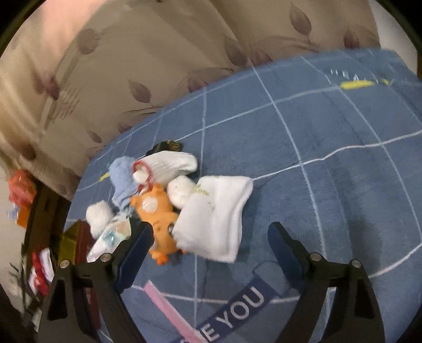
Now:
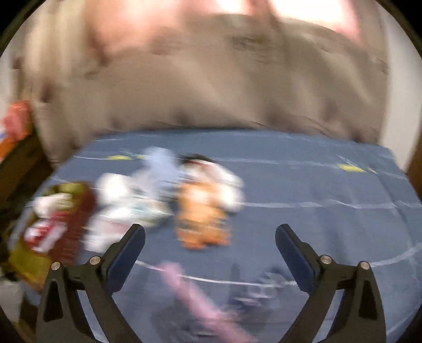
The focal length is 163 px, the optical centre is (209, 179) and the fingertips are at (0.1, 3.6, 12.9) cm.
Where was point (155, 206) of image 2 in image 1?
[121, 228]
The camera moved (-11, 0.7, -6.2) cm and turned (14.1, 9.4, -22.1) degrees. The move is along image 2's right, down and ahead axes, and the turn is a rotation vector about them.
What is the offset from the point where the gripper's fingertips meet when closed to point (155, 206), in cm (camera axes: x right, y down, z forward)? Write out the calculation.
Match in image 1: (121, 228)
Lens distortion: too large to triangulate
Estimated depth ≈ 21.6 cm
Right of the camera ≈ -7.6 cm
Down from the camera ≈ 3.8 cm
From the fingertips = (right, down, depth) − fingertips = (-7.6, 3.8, 21.6) − (0.1, 3.6, 12.9) = (-7.7, 0.2, 8.7) cm
Between the fingers? no
